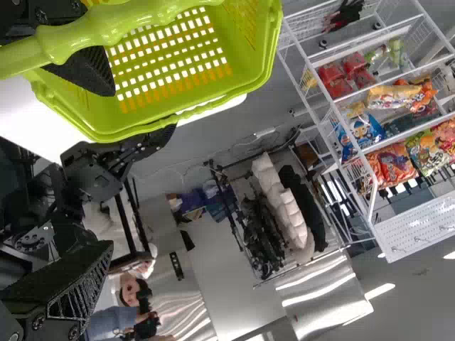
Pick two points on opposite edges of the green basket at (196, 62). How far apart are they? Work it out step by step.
Real span ≈ 25.0 cm
Edges: (58, 112), (280, 25)
Span in the image = sqrt((280 - 58)^2 + (112 - 25)^2) = 238 px
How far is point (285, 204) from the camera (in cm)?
309.2
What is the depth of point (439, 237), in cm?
140.0
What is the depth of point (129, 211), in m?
2.025
